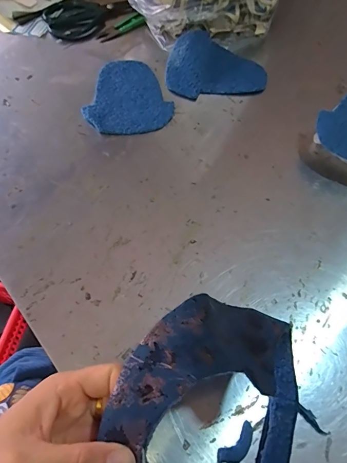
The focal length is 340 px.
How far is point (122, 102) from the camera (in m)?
0.502
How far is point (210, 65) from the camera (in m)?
0.508
